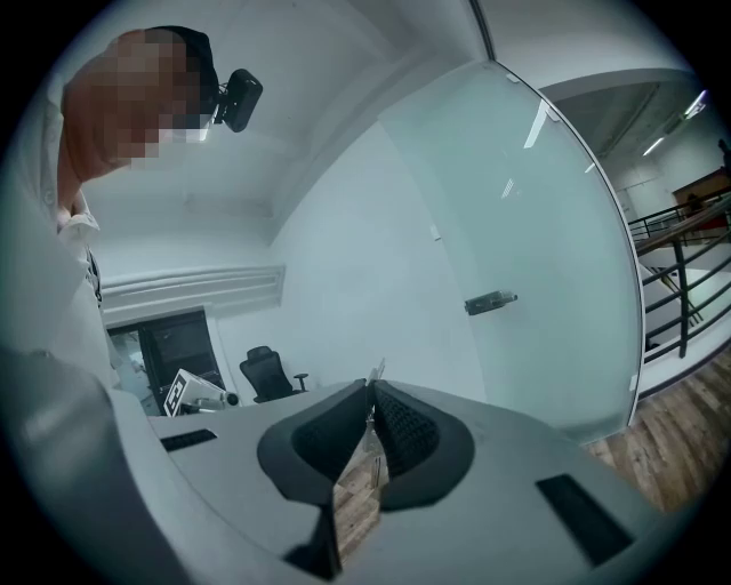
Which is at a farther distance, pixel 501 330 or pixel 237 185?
pixel 237 185

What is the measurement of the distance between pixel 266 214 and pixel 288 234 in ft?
3.230

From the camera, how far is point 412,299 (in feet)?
3.196

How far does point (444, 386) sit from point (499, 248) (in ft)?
2.620

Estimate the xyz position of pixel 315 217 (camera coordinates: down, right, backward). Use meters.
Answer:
(-0.688, -0.478, -1.485)

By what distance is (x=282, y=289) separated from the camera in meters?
2.040

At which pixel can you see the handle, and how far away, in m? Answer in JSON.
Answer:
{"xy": [490, 303], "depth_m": 0.622}

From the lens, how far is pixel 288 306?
77.92 inches

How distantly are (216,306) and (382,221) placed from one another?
6.609 feet

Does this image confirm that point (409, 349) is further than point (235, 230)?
No

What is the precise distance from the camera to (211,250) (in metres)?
1.656

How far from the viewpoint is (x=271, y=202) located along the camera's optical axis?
230.7cm

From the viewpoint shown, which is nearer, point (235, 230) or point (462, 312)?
point (462, 312)

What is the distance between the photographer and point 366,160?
3.526 ft

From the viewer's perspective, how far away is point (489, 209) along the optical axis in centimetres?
60.5

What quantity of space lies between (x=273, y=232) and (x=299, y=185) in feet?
2.664

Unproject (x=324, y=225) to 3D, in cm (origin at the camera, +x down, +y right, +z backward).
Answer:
(-57.5, -36.9, -141.4)

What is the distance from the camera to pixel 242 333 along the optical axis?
1743 mm
